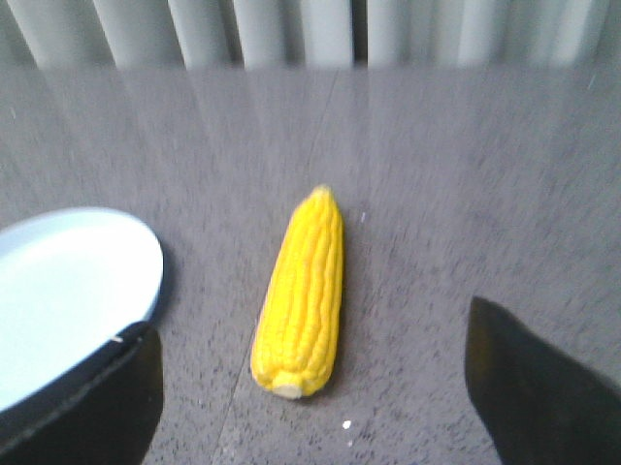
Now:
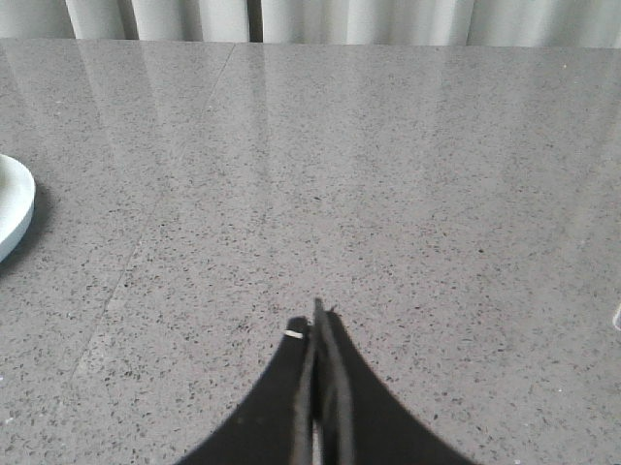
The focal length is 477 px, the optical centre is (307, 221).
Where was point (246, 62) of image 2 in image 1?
[351, 92]
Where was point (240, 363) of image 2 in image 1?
out of view
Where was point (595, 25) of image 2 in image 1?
out of view
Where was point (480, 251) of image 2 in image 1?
out of view
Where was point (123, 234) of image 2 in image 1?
[243, 309]
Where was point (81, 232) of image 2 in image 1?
[205, 302]
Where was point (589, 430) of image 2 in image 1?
out of view
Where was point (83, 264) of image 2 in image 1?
[209, 342]
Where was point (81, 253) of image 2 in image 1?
[207, 328]
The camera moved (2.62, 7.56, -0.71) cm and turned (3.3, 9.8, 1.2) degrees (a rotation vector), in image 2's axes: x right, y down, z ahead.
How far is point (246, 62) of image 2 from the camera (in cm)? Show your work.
Same point in image 1: (351, 92)
Lens distortion: small
With the camera's turn undone = (351, 92) rotated by (-3.3, -9.8, -1.2) degrees = (267, 121)
Shift in y = 121 − 62 = 59 px
Pixels from centre = 121 − 221 = -100 px
Depth = (focal length × move down − pixels from centre × move ahead) ÷ shift = (477 × 7.56 − (-100) × (-0.71)) ÷ 59 = (3606.12 − 71) ÷ 59 = 3535.12 ÷ 59 = 59.9 cm
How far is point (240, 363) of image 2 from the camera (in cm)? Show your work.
Same point in image 1: out of view, so can't triangulate
Estimated depth ≈ 25.7 cm
